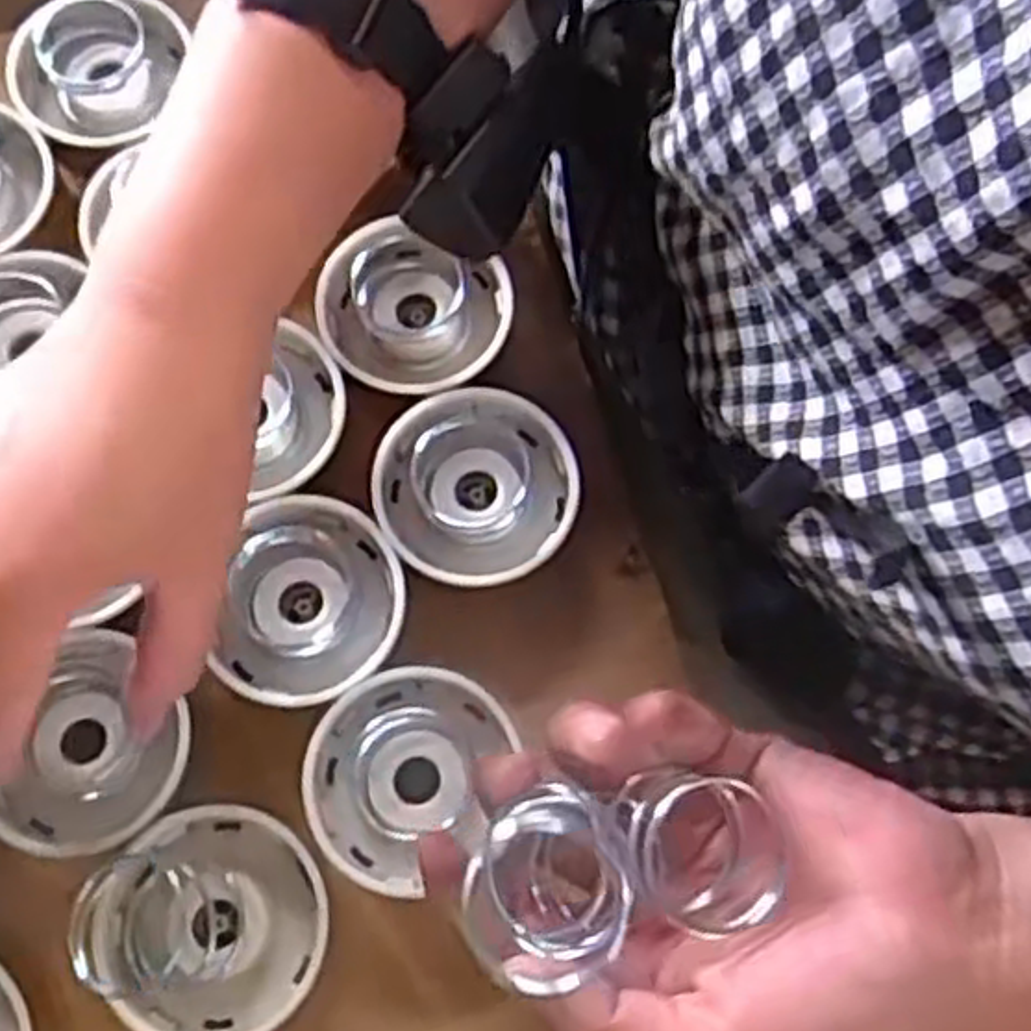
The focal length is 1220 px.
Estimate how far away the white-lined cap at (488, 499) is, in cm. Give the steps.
Edges: (370, 487), (581, 487)
True size ~ 7.1 cm
Apparent size = 581 - 370 = 211 px
Distance = focal length * true size / apparent size = 1220 * 7.1 / 211 = 41.1 cm
